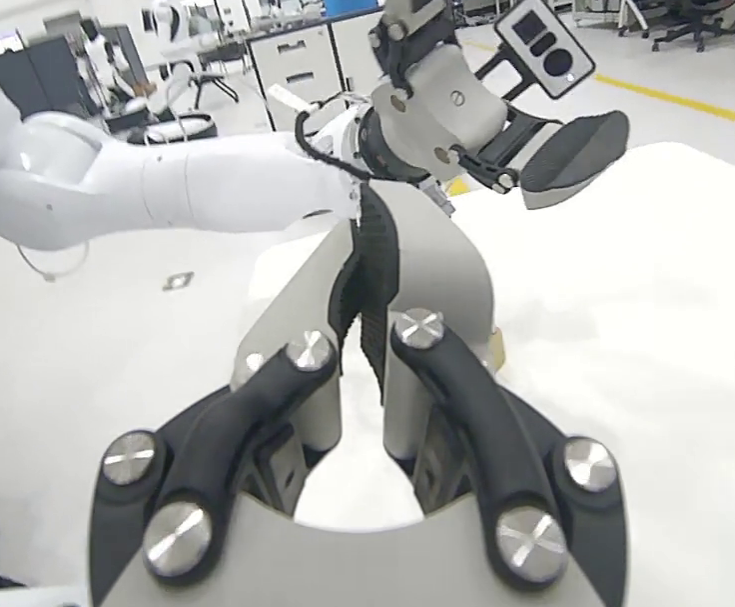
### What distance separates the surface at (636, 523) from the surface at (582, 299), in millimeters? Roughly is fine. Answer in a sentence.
It's about 205 mm.

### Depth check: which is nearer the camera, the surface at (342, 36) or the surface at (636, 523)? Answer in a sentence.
The surface at (636, 523) is the nearer one.

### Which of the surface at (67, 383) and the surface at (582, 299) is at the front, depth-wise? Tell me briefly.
Closer: the surface at (582, 299)

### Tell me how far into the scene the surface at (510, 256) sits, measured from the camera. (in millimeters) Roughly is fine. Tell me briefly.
Depth: 518 mm.

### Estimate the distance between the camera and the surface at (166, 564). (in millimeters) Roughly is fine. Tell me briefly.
59 mm.

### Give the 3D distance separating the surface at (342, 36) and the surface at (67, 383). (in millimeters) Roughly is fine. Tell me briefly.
Close to 1738 mm.

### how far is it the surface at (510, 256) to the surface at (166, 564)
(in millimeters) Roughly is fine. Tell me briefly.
Looks like 499 mm.

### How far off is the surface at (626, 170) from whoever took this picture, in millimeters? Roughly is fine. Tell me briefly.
Close to 601 mm.

